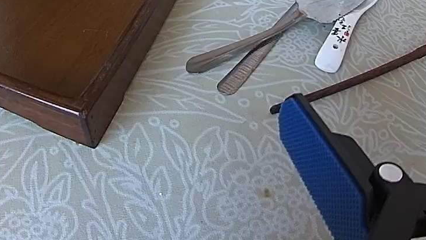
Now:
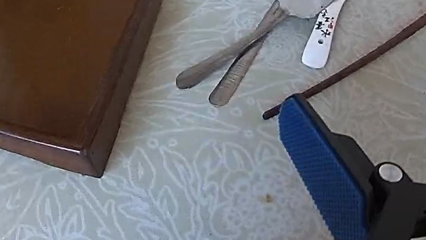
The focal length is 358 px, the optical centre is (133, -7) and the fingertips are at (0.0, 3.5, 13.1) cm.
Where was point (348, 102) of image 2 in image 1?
[357, 109]
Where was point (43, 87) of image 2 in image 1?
[51, 51]
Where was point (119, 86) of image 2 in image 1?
[127, 62]
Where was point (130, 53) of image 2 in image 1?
[142, 33]
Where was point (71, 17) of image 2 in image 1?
out of view
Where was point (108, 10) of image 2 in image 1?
out of view
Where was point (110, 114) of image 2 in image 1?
[113, 86]
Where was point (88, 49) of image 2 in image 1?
[101, 23]
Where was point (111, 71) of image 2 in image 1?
[121, 46]
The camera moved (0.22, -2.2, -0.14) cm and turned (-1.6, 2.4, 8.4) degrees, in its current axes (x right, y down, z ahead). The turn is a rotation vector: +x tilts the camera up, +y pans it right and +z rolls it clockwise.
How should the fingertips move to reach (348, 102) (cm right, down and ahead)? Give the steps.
Match in image 1: (357, 109)
Lens distortion: too large to triangulate
Estimated depth: about 18.1 cm
Right of the camera: about 13.1 cm
Down from the camera: about 6.6 cm
From the fingertips = (right, down, depth) - fingertips = (13.1, 6.6, 18.1) - (0.0, 3.5, 13.1) = (13.1, 3.1, 5.0) cm
Between the fingers? no
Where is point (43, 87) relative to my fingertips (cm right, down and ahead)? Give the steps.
Match in image 1: (51, 51)
Lens distortion: small
Without the rotation = (51, 51) rotated by (1.6, -2.4, -8.4) degrees = (44, 54)
Shift in y = 54 - 87 = -33 px
Pixels from centre = 54 - (-7) = 61 px
Depth = (focal length * move down - pixels from centre * move ahead) / shift = (358 * (-2.2) - 61 * (-0.14)) / (-33) = (-787.6 - (-8.54)) / (-33) = -779.06 / (-33) = 23.6 cm
Right of the camera: about -6.2 cm
Down from the camera: about 6.5 cm
From the fingertips = (right, down, depth) - fingertips = (-6.2, 6.5, 23.6) - (0.0, 3.5, 13.1) = (-6.2, 3.0, 10.5) cm
Between the fingers? no
